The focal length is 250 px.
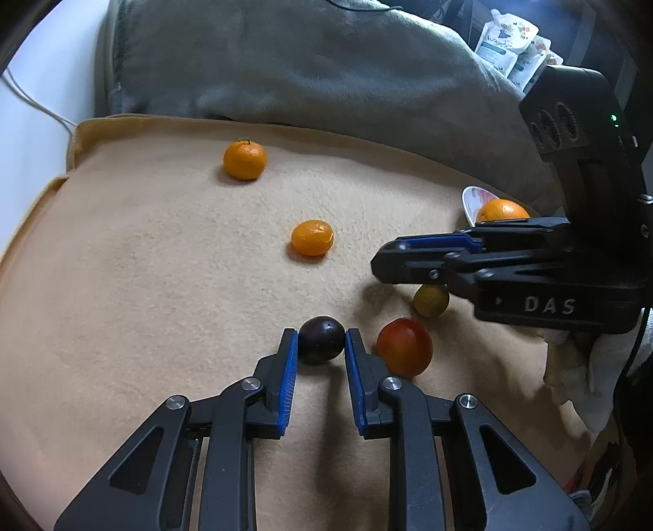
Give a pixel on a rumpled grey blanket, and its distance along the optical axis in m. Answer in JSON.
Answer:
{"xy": [305, 70], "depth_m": 0.183}

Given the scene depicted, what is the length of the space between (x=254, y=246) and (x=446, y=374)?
15.0 centimetres

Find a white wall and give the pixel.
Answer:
[36,61]

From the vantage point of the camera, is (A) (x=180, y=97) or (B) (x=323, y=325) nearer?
(B) (x=323, y=325)

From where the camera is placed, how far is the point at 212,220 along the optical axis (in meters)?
0.161

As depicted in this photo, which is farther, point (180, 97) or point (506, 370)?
point (180, 97)

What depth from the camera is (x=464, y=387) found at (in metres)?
0.134

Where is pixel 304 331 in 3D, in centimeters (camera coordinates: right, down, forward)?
(-0.8, 2.9, 12.0)

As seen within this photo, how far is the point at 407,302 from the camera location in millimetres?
165

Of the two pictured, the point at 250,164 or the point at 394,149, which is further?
the point at 394,149

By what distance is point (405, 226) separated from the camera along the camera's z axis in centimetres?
21.3

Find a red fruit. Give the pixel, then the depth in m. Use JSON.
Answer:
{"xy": [403, 346], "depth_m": 0.118}

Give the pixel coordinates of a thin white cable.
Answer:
(24, 98)

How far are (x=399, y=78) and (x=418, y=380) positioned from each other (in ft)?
0.902

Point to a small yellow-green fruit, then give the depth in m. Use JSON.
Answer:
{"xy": [429, 300], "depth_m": 0.151}

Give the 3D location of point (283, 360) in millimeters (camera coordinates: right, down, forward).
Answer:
(-15, 35, 94)

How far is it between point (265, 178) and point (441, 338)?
7.36 inches

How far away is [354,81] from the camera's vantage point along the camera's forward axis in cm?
19.7

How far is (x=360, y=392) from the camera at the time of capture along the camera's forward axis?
0.077 meters

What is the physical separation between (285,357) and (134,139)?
0.266 m

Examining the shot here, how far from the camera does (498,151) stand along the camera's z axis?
0.274 meters

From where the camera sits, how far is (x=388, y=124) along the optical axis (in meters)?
0.236

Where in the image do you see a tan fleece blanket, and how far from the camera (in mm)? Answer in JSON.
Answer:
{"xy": [163, 261], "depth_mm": 133}
